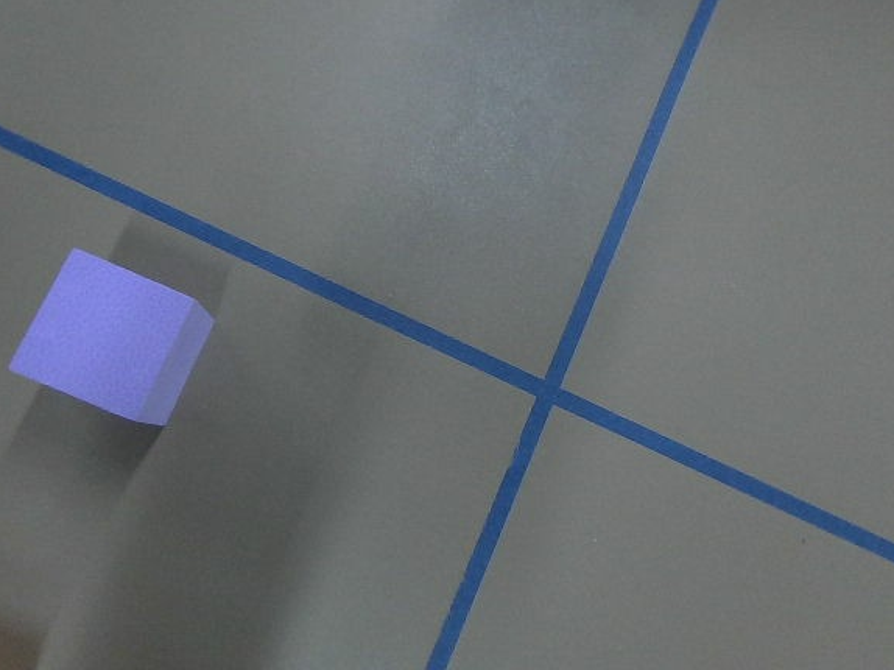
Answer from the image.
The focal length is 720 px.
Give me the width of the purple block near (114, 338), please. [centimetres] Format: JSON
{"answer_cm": 7.4}
